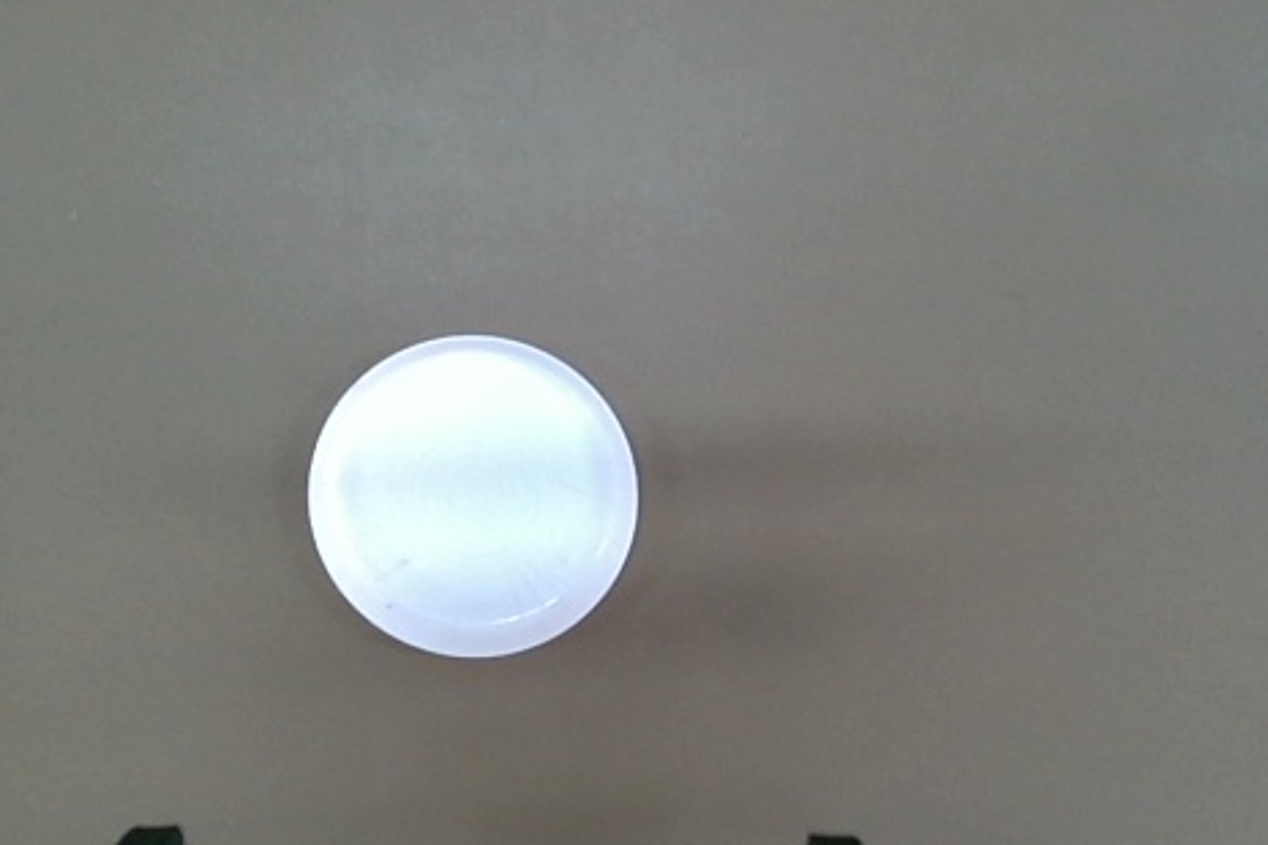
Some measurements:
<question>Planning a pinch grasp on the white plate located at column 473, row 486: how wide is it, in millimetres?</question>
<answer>185mm or so.</answer>
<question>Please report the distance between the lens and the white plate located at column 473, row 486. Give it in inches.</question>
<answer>Somewhere near 23.9in.</answer>
